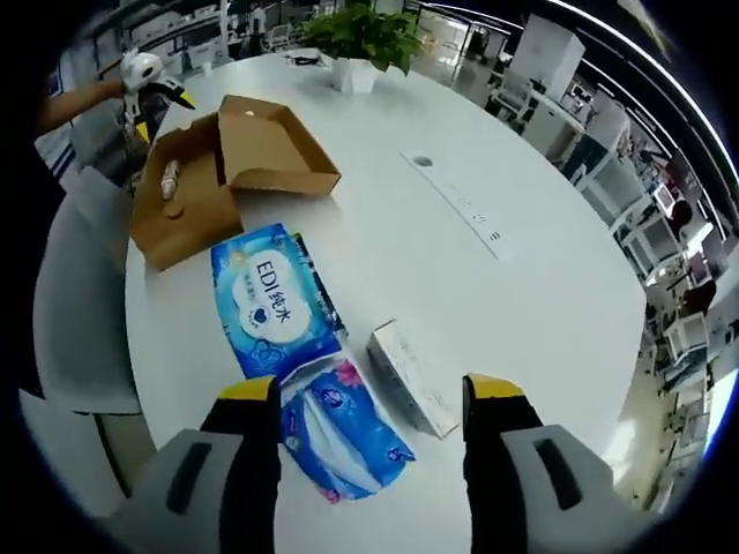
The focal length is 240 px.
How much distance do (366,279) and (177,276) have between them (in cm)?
27.5

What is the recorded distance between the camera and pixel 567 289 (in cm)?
35.1

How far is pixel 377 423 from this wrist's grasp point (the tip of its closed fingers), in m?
0.097

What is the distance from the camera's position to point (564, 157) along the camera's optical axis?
217.3cm

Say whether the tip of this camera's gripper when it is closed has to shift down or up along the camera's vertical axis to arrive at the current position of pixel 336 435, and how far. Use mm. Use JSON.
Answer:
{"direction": "down", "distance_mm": 79}

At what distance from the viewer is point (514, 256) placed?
36.5 cm

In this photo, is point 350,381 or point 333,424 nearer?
point 333,424

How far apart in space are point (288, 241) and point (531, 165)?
716 mm

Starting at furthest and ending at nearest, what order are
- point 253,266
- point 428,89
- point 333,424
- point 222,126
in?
point 428,89 → point 222,126 → point 253,266 → point 333,424

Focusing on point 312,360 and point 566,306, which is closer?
point 312,360

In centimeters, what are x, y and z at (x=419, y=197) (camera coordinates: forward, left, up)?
(39.7, -8.4, 12.8)

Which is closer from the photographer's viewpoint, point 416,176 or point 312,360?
point 312,360

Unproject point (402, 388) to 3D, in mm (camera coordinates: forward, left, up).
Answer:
(202, -29, -105)

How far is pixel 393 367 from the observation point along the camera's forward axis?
0.199 meters

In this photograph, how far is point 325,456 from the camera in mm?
154

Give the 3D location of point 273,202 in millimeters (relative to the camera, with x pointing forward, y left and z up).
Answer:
(353, 154, 111)

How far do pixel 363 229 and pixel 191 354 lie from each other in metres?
0.291

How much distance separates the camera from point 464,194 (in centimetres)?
42.5

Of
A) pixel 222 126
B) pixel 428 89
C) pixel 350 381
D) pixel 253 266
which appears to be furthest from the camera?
pixel 428 89

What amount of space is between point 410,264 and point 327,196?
171 mm

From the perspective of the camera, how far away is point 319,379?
0.656 ft

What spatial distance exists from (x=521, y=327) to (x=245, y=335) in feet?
1.177

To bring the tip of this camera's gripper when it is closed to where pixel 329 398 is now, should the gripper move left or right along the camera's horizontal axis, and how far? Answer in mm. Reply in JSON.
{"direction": "left", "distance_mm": 46}

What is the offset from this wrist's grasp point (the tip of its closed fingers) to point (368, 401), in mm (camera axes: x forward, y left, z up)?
(74, 13, -62)

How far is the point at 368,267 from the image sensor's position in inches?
12.49

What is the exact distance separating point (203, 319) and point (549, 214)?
2.281 feet

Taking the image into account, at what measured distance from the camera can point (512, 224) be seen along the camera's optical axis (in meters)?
0.406
